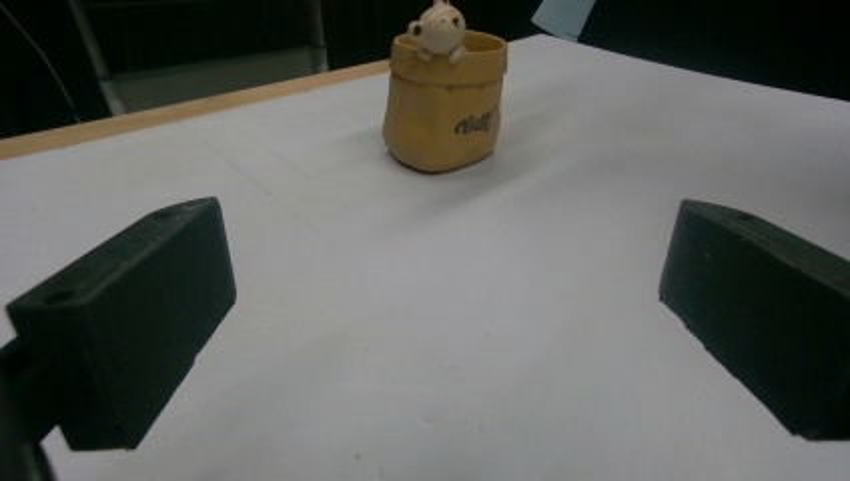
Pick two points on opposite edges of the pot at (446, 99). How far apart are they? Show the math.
Real span ≈ 7.4 cm
Edges: (389, 82), (501, 93)
Span in the image = √((501 − 389)² + (93 − 82)²) = 113 px
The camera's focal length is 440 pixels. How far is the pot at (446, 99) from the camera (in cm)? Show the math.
Depth = focal length × real span / span in the image = 440 × 7.4 / 113 = 28.8 cm
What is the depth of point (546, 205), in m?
0.272
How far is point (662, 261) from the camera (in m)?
0.231
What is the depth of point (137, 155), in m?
0.305
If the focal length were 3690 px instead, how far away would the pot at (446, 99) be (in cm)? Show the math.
Depth = focal length × real span / span in the image = 3690 × 7.4 / 113 = 241.6 cm
